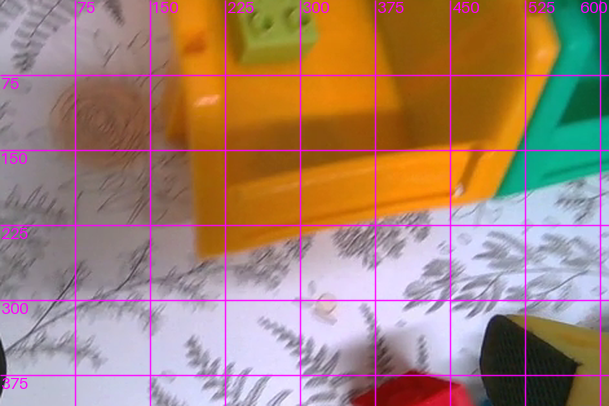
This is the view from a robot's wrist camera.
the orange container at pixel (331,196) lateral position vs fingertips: 3.2 centimetres to the right
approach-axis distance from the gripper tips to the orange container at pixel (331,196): 8.2 centimetres
